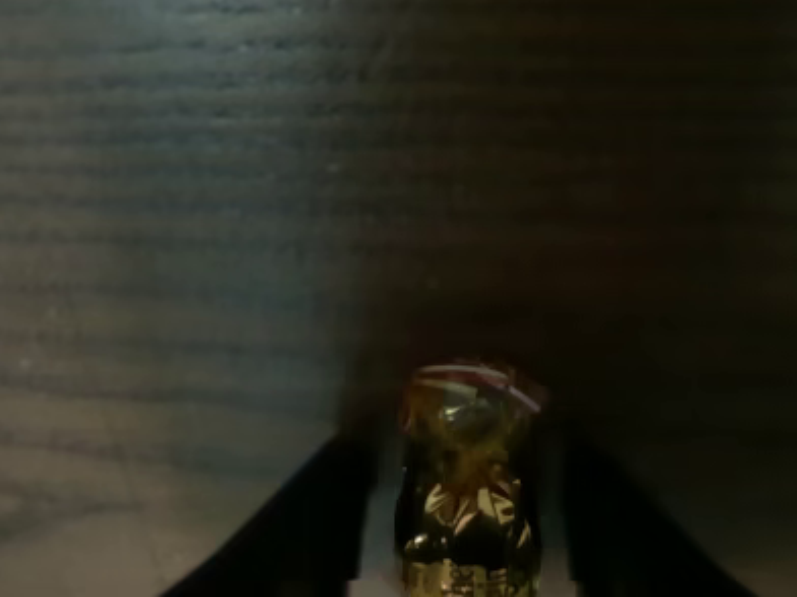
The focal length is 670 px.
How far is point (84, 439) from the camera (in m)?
0.093
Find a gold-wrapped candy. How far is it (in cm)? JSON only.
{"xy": [464, 514], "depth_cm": 7.9}
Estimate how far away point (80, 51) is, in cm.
7.2
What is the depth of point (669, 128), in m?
0.074
